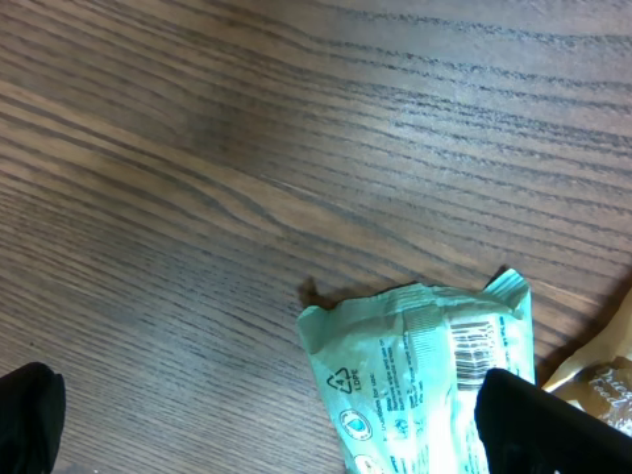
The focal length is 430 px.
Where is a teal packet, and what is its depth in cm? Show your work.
Location: (406, 346)
Edge pixels: (323, 397), (532, 366)
Size in the image = sqrt((532 - 323)**2 + (397 - 366)**2) = 211 px
Physical size ~ 7.3 cm
Depth = focal length * physical size / size in the image = 430 * 7.3 / 211 = 14.9 cm
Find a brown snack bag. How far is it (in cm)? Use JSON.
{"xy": [619, 377], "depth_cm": 14.2}
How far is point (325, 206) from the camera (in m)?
0.157
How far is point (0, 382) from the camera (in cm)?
8.1
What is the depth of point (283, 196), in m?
0.158
